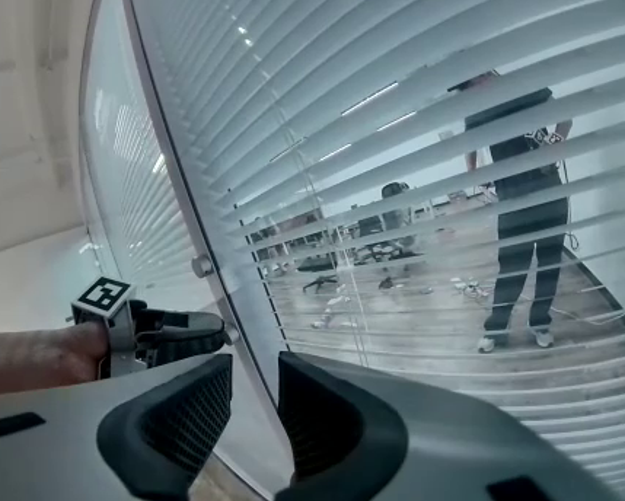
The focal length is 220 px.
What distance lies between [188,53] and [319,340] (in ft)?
1.41

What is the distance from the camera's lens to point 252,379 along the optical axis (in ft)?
1.04

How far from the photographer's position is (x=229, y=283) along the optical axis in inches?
11.34

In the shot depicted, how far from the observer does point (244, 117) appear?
21.5 centimetres

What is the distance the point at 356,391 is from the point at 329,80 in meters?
0.21

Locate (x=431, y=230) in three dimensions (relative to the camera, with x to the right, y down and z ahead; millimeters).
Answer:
(89, -14, 162)

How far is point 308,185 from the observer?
20.7 cm

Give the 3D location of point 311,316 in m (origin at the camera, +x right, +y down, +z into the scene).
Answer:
(0.000, 0.078, 0.256)

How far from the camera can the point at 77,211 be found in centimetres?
210.8

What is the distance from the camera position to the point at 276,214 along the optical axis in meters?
0.24

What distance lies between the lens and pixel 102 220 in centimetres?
91.0

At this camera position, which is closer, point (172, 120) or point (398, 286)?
point (398, 286)

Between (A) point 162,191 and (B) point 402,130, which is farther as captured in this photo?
(A) point 162,191

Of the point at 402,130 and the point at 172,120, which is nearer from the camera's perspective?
the point at 402,130

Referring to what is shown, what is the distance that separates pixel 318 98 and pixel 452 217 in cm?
14.3

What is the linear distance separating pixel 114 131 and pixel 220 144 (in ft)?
1.85

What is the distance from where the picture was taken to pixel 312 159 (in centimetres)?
19.5

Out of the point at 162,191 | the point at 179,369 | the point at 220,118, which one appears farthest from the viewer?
the point at 162,191

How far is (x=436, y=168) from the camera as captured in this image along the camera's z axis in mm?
147

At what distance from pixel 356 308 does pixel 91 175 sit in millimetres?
1592

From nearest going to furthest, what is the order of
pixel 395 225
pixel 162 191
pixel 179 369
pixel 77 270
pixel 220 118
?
pixel 179 369 < pixel 395 225 < pixel 220 118 < pixel 162 191 < pixel 77 270

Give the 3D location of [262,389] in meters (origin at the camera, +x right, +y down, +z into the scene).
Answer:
(-0.070, 0.224, 0.314)

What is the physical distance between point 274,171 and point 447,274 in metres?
0.18
